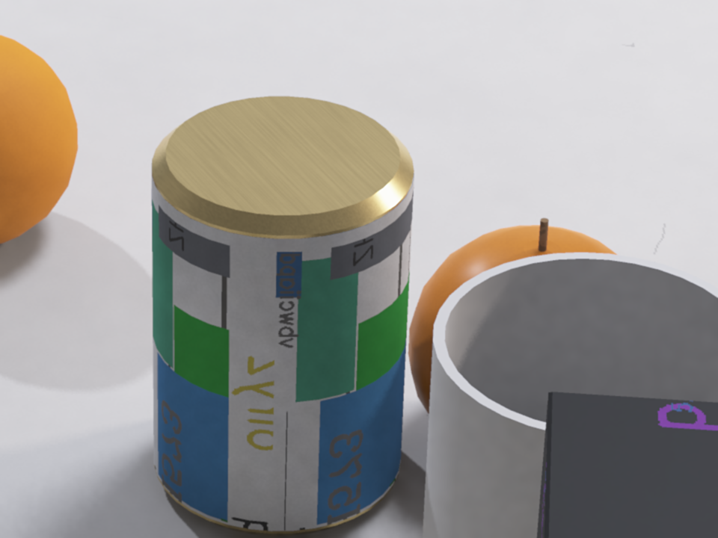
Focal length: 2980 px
Q: does the can near column 280, row 312 exceed 20 inches in distance from the camera
Return a boolean.
A: true
Q: Can you tell how far the spot at pixel column 659, row 447 is from the camera? No need to be exact.
A: 22 inches
Q: I need to know which is nearer the camera, the spot at pixel column 424, row 392 or the spot at pixel column 486, row 492.
A: the spot at pixel column 486, row 492
